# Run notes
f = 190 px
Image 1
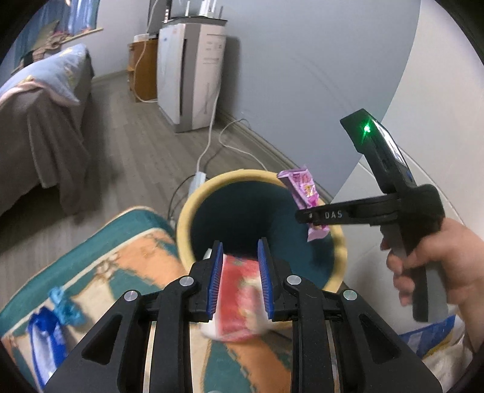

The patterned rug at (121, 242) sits 22.8 cm from the camera.
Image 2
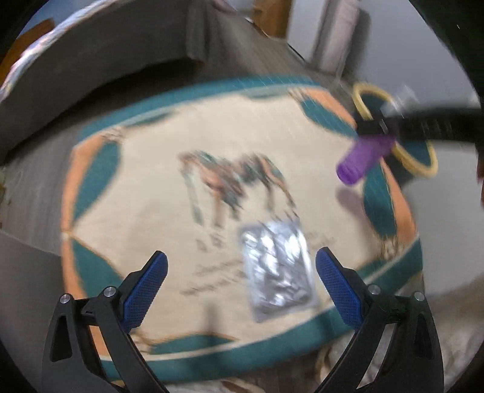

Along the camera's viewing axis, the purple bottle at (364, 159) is 15.2 cm out.
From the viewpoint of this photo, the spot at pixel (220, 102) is 27.2 cm away.
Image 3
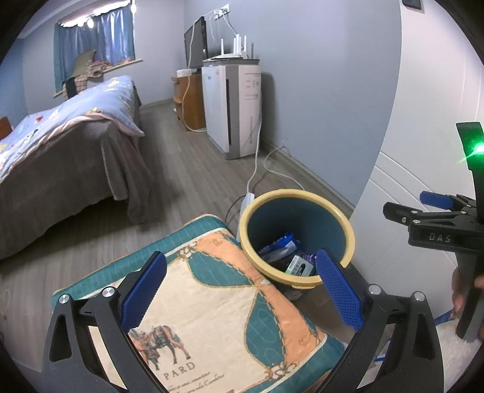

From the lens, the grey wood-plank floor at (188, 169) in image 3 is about 105.5 cm away.
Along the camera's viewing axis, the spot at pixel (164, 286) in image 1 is 20.7 cm out.
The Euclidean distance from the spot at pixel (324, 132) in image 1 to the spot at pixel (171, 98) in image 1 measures 72.2 cm.
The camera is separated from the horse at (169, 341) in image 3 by 23.8 cm.
